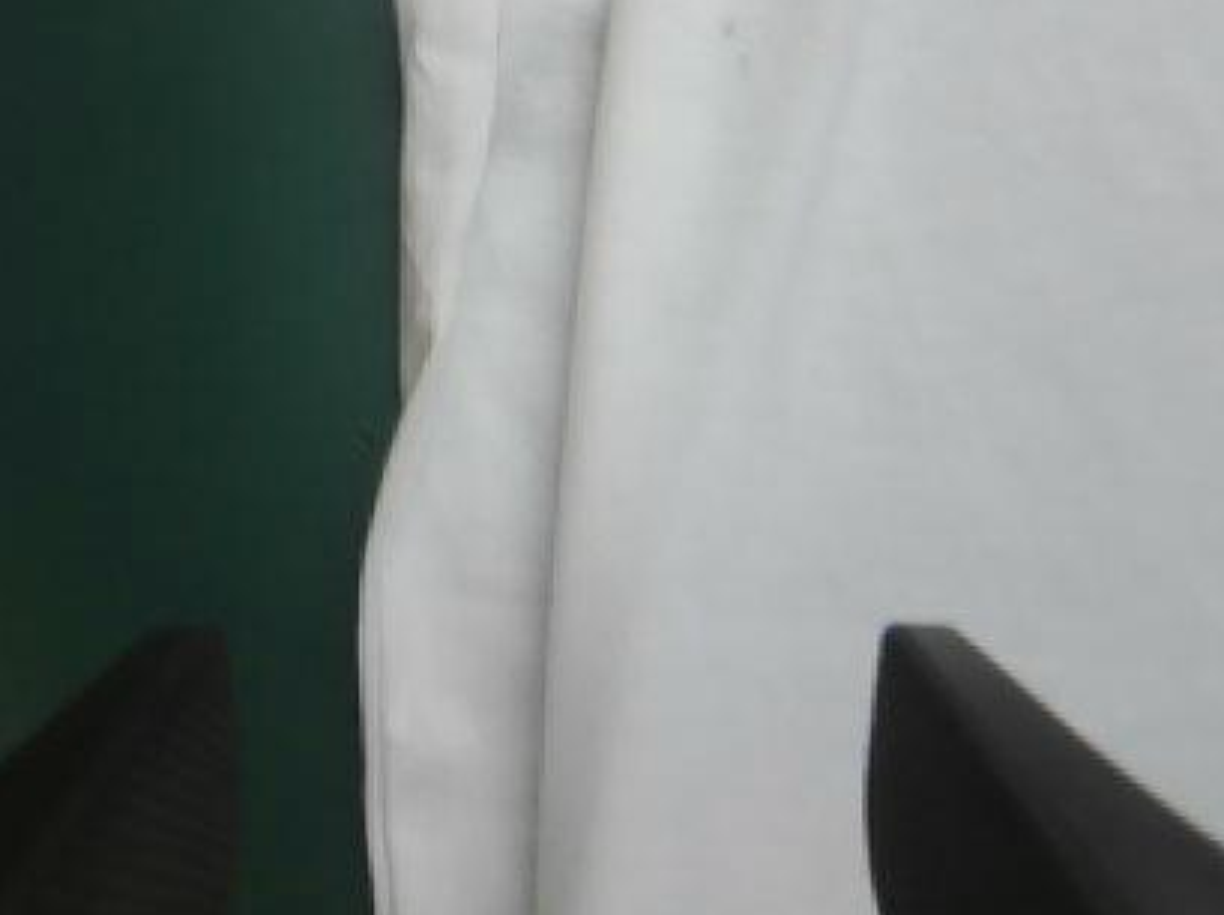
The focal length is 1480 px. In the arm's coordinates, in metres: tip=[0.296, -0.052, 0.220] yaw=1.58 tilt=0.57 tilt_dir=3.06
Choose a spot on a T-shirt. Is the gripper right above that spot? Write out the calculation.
T-shirt: pixel (1042, 294)
Where the gripper would land: (515, 687)
Error right in the picture ≈ 0.101 m
Error up in the picture ≈ 0.069 m
Picture right, in the arm's axes = (cos(yaw), sin(yaw)) = (cos(1.58), sin(1.58)) = (-0.009, 1.000)
Picture up, in the arm's axes = (-sin(yaw), cos(yaw)) = (-1.000, -0.009)
Move = error right × picture right + error up × picture up = 0.101 × (-0.009, 1.000) + 0.069 × (-1.000, -0.009) = (-0.070, 0.100) m
Goal = tip + move = (0.296, -0.052) + (-0.070, 0.100) = (0.226, 0.048) m
Length of the move = √((-0.070)² + 0.100²) = 0.122 m
Lined up (within 0.02 m)? 0.122 ≥ 0.02, so no
